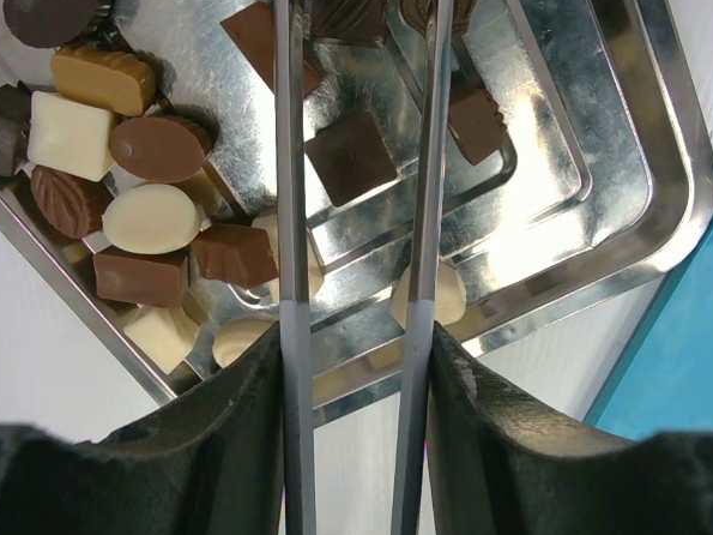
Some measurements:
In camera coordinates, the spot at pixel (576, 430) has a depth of 7 cm.
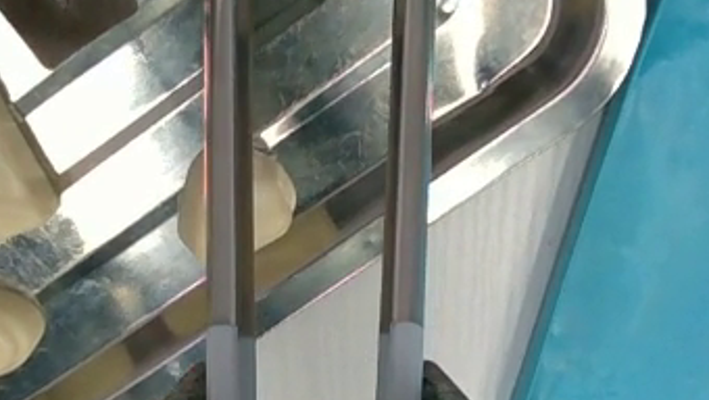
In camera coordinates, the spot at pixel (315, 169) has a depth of 25 cm.
